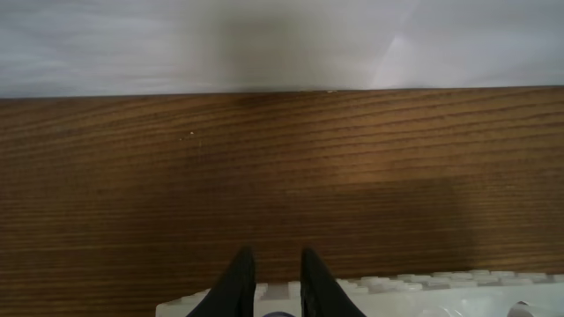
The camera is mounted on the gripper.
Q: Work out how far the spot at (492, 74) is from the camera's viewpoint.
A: The camera is 0.23 m from the spot at (492, 74).
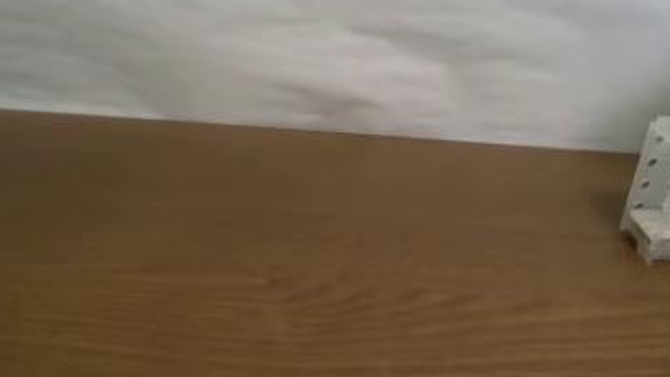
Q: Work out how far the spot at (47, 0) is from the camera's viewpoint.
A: The camera is 0.62 m from the spot at (47, 0).
